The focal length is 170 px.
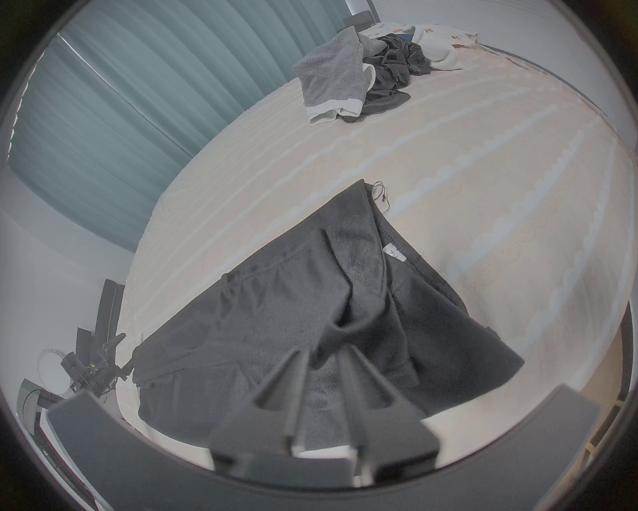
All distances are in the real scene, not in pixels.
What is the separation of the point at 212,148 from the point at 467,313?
1.065m

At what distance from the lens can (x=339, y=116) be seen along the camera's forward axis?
0.877ft

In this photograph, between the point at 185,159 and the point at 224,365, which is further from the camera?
the point at 185,159

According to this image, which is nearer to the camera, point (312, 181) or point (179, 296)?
point (312, 181)

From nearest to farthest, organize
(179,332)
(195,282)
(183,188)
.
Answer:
(179,332) → (195,282) → (183,188)

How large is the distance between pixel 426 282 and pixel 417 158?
144 millimetres

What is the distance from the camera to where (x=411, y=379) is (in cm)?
9.0

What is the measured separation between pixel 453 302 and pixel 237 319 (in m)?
0.205

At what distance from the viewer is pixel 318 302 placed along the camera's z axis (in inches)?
5.62

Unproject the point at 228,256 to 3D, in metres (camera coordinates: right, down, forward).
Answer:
(-0.134, 0.001, 0.237)

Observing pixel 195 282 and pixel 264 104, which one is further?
pixel 264 104

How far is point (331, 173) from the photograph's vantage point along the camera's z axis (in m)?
0.211

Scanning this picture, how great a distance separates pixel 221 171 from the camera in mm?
431

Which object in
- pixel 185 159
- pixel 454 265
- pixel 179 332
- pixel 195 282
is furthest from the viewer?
pixel 185 159

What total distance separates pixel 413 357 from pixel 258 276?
0.542 ft

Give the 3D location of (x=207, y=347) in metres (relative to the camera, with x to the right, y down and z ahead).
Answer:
(-0.142, 0.117, 0.180)

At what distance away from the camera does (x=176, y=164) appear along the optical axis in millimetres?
1086

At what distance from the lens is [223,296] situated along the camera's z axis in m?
0.199

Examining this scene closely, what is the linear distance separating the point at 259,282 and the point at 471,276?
19.8 centimetres

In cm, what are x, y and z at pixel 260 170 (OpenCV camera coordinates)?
(-11.5, -16.7, 30.6)

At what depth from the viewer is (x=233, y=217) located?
276mm

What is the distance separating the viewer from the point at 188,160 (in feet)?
3.645

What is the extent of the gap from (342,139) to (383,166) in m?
0.102
